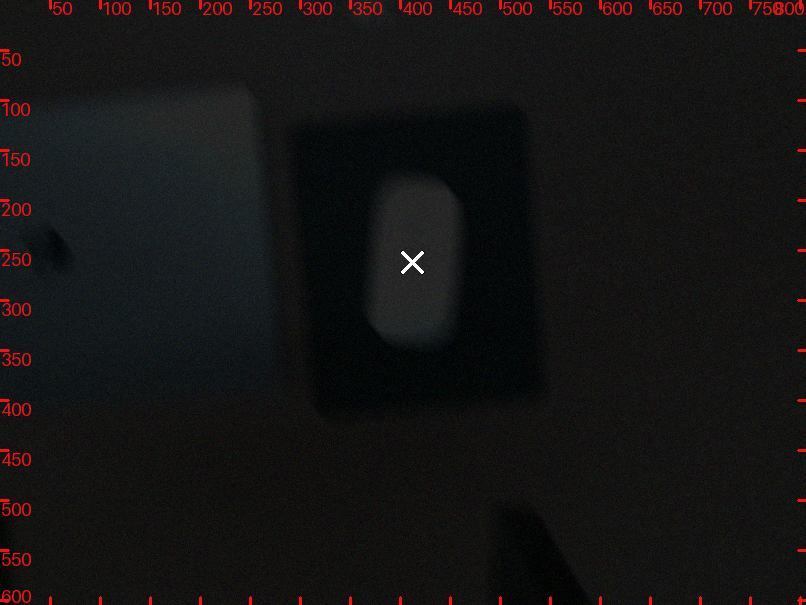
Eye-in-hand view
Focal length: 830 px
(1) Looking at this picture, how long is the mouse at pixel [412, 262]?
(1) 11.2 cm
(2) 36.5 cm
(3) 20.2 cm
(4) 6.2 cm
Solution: 1
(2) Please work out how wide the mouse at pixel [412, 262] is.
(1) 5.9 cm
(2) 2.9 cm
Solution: 1
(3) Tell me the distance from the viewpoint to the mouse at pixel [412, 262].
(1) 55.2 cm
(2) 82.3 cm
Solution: 1
